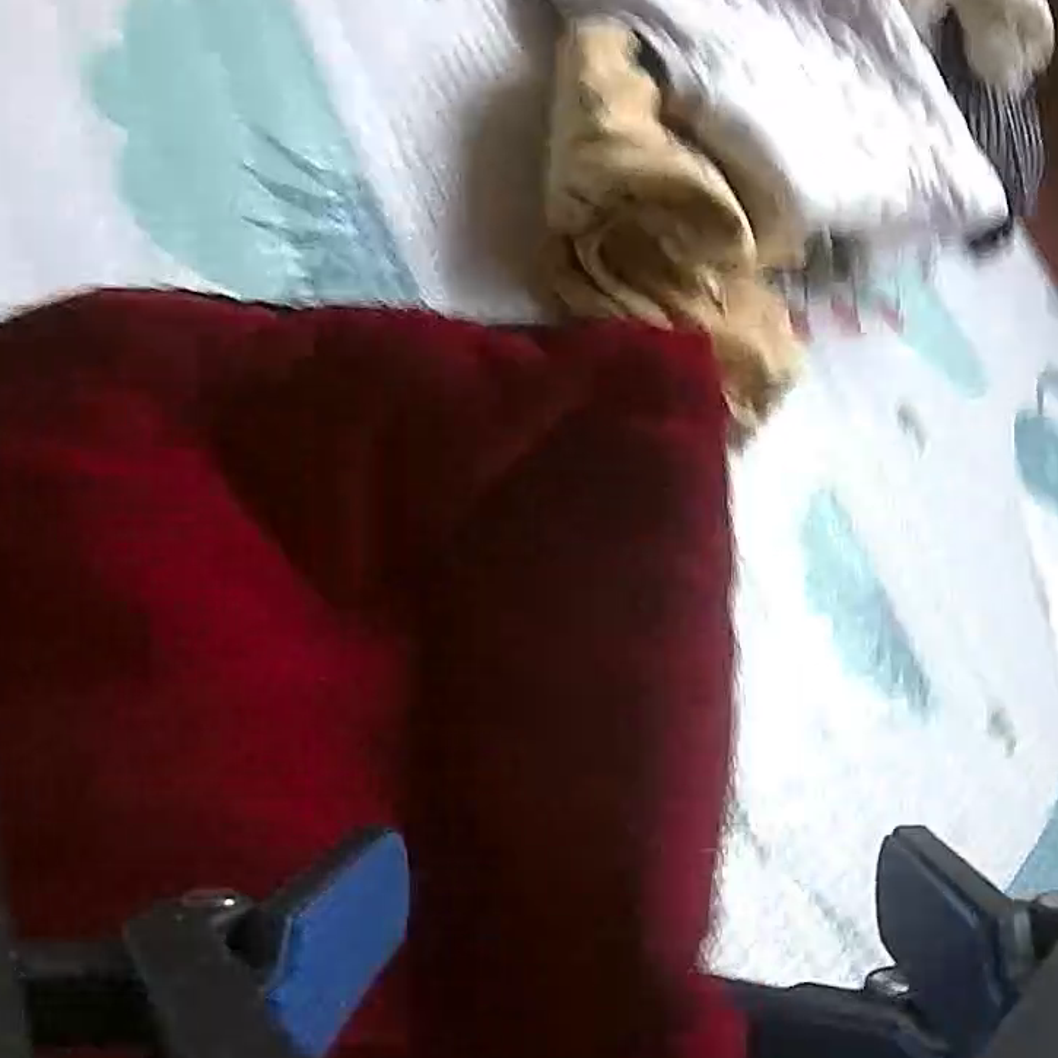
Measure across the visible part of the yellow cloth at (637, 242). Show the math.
Actual size: about 7.4 cm
Edges: (555, 298), (729, 180)
Apparent size = sqrt((729 - 555)^2 + (298 - 180)^2) = 210 px
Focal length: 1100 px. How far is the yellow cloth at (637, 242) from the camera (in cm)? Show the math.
Depth = focal length * actual size / apparent size = 1100 * 7.4 / 210 = 38.8 cm
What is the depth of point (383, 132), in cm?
35.5
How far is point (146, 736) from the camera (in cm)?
17.1
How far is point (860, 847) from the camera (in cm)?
38.0
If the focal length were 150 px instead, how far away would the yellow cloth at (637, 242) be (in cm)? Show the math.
Depth = focal length * actual size / apparent size = 150 * 7.4 / 210 = 5.3 cm
